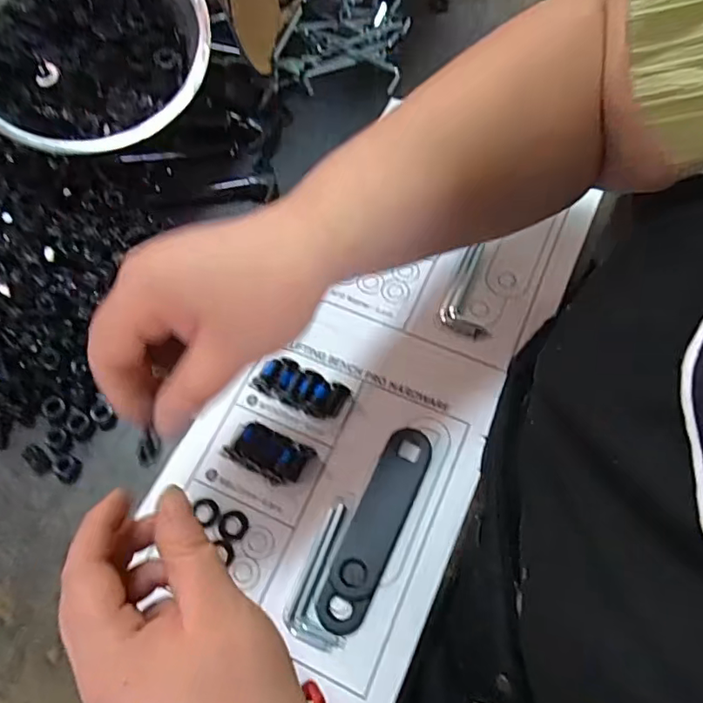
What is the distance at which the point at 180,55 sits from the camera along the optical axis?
0.447 m

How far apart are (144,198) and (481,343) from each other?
29.5 centimetres

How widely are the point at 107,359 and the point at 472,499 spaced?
0.801 ft

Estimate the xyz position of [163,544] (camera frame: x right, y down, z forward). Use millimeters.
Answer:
(-79, 81, 221)

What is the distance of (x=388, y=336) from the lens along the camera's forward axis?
0.405m

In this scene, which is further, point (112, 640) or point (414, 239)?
point (414, 239)

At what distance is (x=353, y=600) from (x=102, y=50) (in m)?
0.456

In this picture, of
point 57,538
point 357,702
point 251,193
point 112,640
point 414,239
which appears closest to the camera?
point 112,640

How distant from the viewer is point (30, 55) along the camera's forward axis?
41.1 cm

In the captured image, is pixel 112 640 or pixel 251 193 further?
pixel 251 193

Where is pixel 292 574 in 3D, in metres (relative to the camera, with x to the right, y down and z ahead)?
(-0.037, 0.139, 0.334)

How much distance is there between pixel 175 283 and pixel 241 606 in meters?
0.135

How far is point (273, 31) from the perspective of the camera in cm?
49.2

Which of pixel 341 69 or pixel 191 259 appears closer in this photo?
pixel 191 259

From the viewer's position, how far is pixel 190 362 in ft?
0.755

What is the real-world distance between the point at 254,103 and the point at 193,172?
0.084 meters

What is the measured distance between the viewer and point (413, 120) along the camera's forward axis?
0.268m

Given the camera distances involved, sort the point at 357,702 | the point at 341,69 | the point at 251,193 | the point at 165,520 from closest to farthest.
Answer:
the point at 165,520
the point at 357,702
the point at 251,193
the point at 341,69

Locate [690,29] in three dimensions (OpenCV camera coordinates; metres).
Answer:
(0.137, -0.131, 0.241)

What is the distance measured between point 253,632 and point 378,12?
1.786 ft

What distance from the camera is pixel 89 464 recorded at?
1.186ft

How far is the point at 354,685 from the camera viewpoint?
31.1cm

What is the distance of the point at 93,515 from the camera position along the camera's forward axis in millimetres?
229
